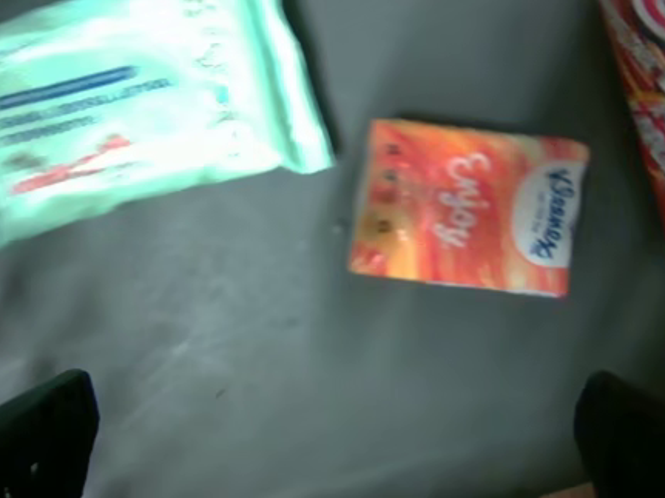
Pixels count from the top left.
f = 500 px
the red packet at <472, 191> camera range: 162 mm
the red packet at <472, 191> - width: 70 mm
